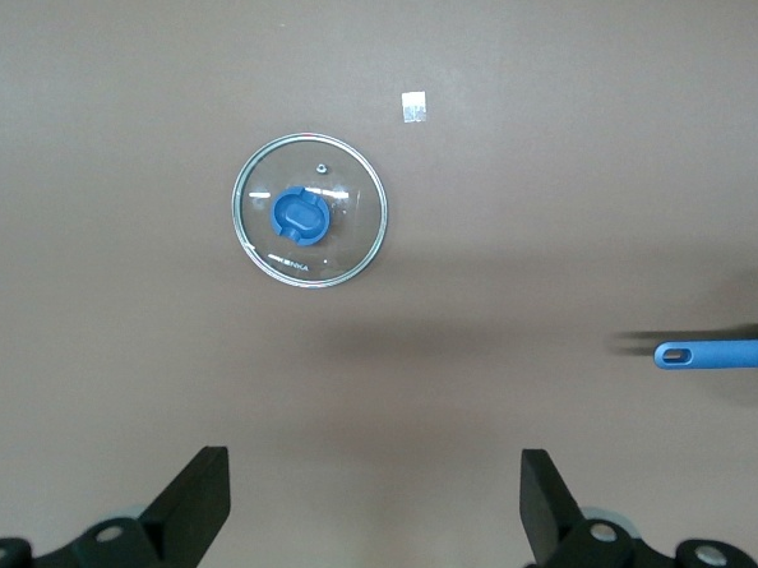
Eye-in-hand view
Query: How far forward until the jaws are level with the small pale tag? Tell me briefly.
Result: 15.1 in forward.
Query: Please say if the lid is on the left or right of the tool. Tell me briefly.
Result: Should be left.
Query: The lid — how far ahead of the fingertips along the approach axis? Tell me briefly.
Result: 13.6 in along the approach axis.
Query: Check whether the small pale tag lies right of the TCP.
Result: Yes
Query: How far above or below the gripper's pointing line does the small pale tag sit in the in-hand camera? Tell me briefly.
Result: Target offset 8.1 in up.
